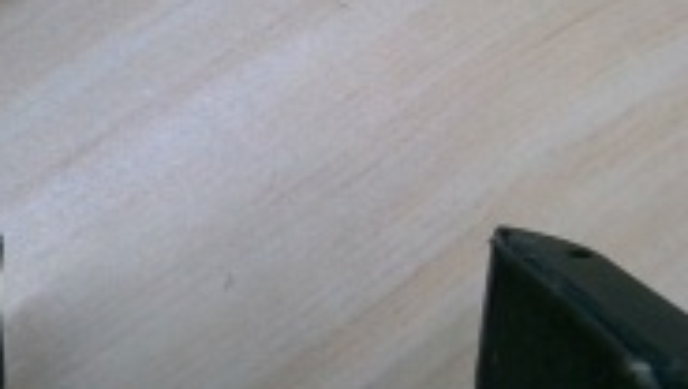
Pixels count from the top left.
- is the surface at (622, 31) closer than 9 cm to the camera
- No.
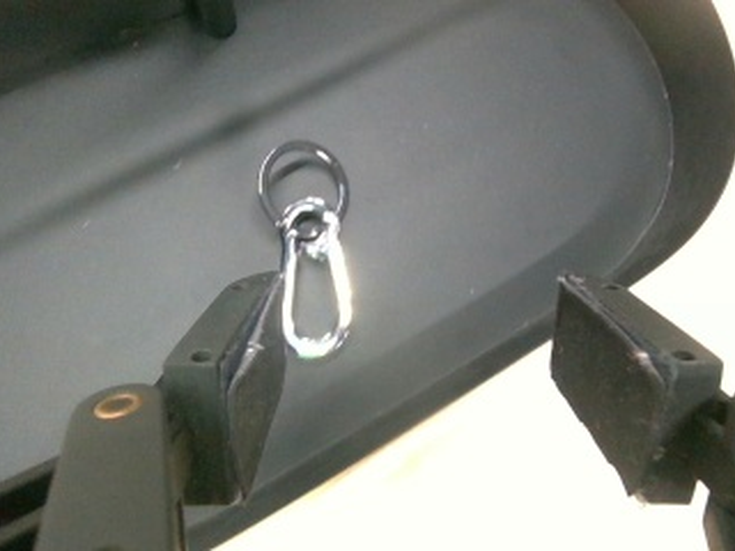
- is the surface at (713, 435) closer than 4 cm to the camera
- No.
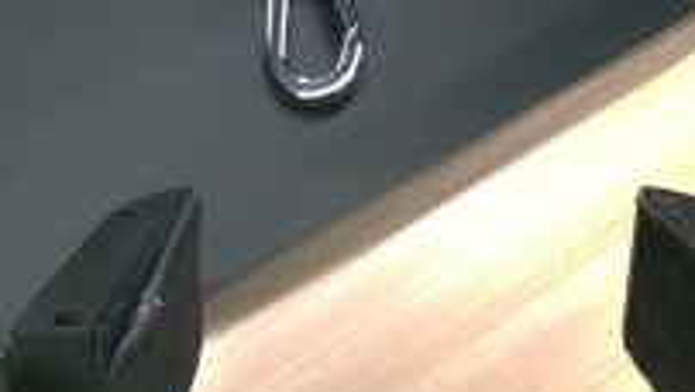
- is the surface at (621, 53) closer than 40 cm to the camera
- Yes.
